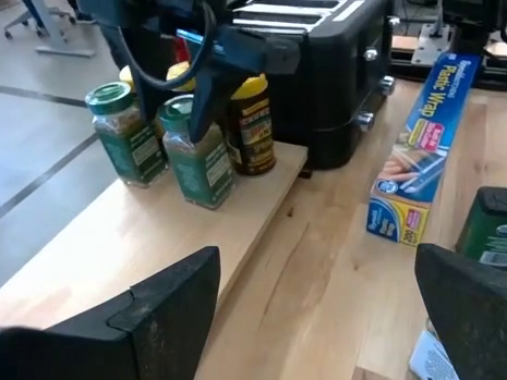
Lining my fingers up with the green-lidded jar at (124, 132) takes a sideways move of 16.9 centimetres left.
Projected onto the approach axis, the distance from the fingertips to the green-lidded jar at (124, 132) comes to 25.8 centimetres.
